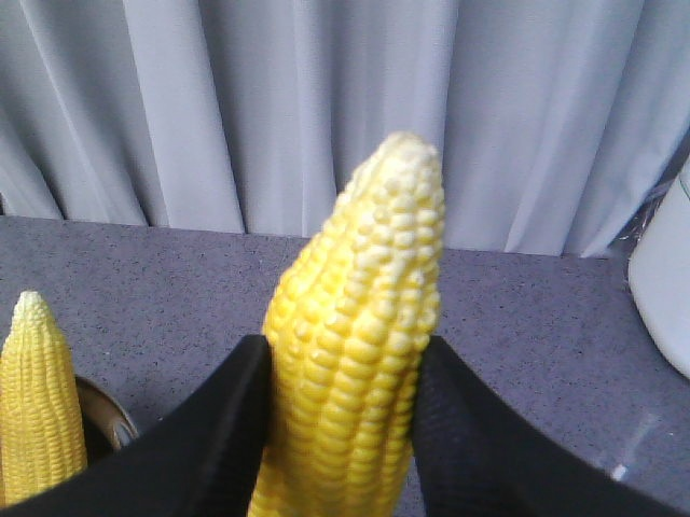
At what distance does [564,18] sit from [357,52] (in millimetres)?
197

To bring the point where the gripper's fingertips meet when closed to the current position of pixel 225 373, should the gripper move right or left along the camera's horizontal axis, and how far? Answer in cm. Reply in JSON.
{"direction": "left", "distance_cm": 2.1}

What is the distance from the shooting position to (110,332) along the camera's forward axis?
0.591 m

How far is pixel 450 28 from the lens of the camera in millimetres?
490

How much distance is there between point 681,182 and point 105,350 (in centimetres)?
60.3

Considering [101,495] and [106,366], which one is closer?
[101,495]

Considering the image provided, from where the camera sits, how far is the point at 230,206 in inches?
26.72

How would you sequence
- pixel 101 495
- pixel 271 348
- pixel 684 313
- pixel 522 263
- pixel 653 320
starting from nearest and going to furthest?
pixel 101 495, pixel 271 348, pixel 684 313, pixel 653 320, pixel 522 263

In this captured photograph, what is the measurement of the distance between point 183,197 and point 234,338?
0.677ft

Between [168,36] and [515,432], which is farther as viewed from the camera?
[168,36]

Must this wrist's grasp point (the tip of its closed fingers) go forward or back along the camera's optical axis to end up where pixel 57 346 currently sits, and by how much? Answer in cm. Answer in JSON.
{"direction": "forward", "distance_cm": 23.6}

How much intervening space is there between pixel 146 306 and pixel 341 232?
0.564m

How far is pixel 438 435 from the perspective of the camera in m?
0.096

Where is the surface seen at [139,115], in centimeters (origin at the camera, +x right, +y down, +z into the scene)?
(-23.5, -14.6, 61.6)

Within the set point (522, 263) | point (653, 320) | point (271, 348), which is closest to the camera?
point (271, 348)

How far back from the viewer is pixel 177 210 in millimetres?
697

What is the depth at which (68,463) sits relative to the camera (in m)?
0.356

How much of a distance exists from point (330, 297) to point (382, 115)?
0.511 m

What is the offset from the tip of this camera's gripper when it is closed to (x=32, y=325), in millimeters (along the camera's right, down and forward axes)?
(-203, 24, 229)

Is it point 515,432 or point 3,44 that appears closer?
point 515,432

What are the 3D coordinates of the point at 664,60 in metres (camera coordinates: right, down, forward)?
(0.301, -0.172, 0.504)

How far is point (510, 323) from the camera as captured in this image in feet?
1.958

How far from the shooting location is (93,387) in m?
0.380

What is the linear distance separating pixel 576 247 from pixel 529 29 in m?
0.284

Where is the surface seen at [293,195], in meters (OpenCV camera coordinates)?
(-0.064, -0.060, 0.672)

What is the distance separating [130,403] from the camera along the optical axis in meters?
0.526

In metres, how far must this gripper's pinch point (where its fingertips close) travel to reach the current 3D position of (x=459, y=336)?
0.488
